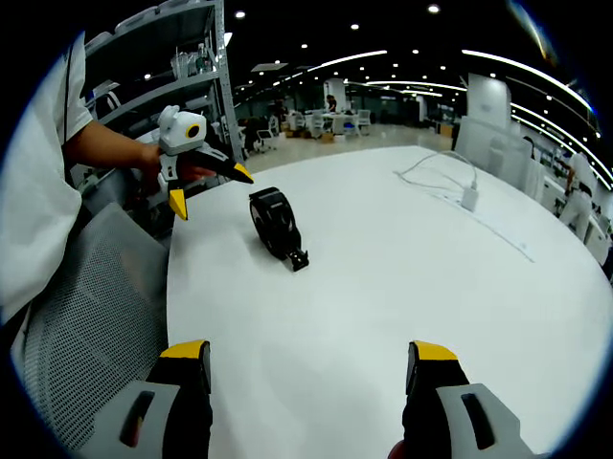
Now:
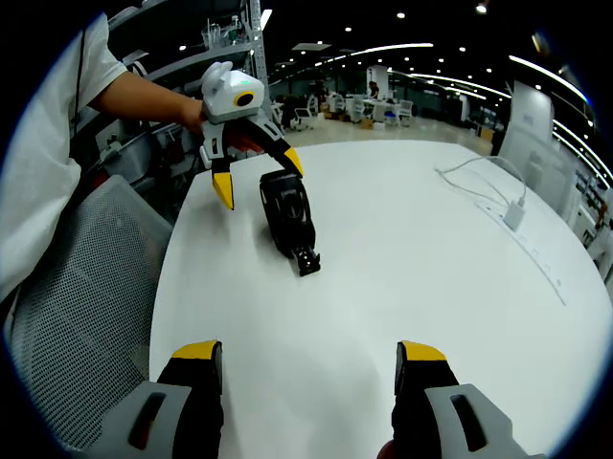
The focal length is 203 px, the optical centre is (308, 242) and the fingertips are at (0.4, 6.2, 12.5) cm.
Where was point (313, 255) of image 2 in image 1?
[301, 253]
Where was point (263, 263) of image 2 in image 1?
[259, 265]
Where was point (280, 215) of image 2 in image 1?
[272, 223]
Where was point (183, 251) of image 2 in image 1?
[184, 265]
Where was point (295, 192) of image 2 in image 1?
[282, 204]
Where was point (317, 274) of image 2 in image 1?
[307, 269]
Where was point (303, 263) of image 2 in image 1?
[294, 260]
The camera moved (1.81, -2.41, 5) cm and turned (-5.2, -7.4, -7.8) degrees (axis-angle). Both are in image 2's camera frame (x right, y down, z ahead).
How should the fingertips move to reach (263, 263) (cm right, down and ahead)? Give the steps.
Same point in image 1: (259, 265)
Lens distortion: small
Without the rotation = (259, 265) rotated by (5.2, 7.4, 7.8) degrees = (285, 241)
Parallax in x = 285 - 263 = 22 px
Pixels from centre = 285 - 308 = -23 px
Depth = (focal length × move right - pixels from centre × move ahead) / parallax = (203 × 1.81 - (-23) × 5) / 22 = (367.43 - (-115)) / 22 = 482.43 / 22 = 21.9 cm
Right of the camera = (x - centre x) × depth / focal length = (263 - 308) × 21.9 / 203 = -4.9 cm
Down from the camera = (y - centre y) × depth / focal length = (263 - 242) × 21.9 / 203 = 2.3 cm
Offset = (right, down, depth) - fingertips = (-4.9, 2.3, 21.9) - (0.4, 6.2, 12.5) = (-5.3, -3.9, 9.4) cm
Between the fingers? no
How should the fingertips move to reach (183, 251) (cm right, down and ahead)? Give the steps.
Same point in image 1: (184, 265)
Lens distortion: large, but it mostly cancels out here
Without the rotation = (184, 265) rotated by (5.2, 7.4, 7.8) degrees = (217, 231)
Parallax in x = 217 - 183 = 34 px
Pixels from centre = 217 - 308 = -91 px
Depth = (focal length × move right - pixels from centre × move ahead) / parallax = (203 × 1.81 - (-91) × 5) / 34 = (367.43 - (-455)) / 34 = 822.43 / 34 = 24.2 cm
Right of the camera ≈ -17.3 cm
Down from the camera ≈ 1.2 cm
Offset = (right, down, depth) - fingertips = (-17.3, 1.2, 24.2) - (0.4, 6.2, 12.5) = (-17.7, -5.0, 11.7) cm
Between the fingers? no
